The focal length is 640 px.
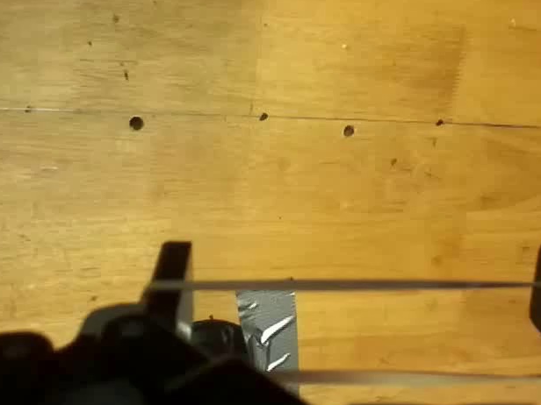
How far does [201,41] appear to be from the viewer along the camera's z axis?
0.421 metres

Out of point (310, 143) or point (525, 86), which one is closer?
point (310, 143)

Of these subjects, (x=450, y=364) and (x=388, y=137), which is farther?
(x=450, y=364)

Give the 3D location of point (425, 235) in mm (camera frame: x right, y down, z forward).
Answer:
(129, 27, 546)

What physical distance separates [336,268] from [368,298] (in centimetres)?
4.5

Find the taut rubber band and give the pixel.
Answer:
(417, 285)

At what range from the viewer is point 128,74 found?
415 millimetres

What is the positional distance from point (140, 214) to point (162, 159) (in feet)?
0.143

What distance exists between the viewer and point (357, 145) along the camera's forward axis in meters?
0.491

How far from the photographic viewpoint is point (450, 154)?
1.708 feet

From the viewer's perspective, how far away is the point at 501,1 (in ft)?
1.579

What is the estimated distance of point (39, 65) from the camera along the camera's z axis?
15.52 inches

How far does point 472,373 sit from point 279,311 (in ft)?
0.723

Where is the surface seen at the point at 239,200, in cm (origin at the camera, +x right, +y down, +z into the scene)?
(-2.3, -0.2, 47.7)

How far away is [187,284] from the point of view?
14.0cm

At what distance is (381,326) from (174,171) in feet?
0.784

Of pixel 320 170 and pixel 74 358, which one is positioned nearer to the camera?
pixel 74 358

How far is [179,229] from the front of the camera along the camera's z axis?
1.544 feet
